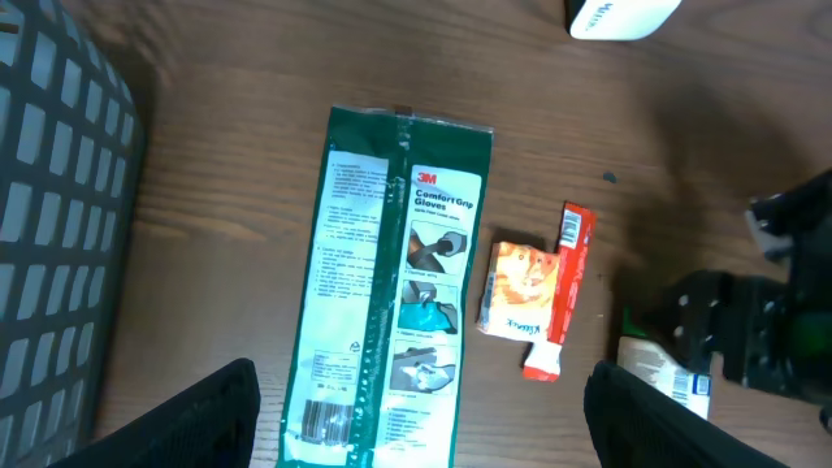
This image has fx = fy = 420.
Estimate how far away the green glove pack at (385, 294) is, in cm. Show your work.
Physical size: about 12.8 cm
Edge pixels: (304, 285), (464, 304)
Size in the image = sqrt((464 - 304)^2 + (304 - 285)^2) = 161 px
Depth = focal length * physical size / size in the image = 420 * 12.8 / 161 = 33.4 cm
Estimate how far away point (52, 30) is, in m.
0.197
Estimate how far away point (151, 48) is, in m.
0.339
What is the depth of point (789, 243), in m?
0.260
